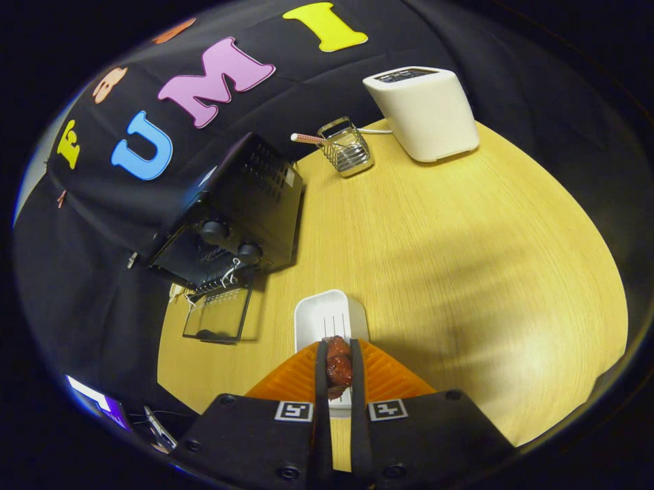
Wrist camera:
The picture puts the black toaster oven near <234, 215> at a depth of 284mm.
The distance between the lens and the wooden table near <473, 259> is 199mm.
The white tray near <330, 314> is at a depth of 250mm.
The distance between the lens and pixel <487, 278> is 179mm.
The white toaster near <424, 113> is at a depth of 228mm.
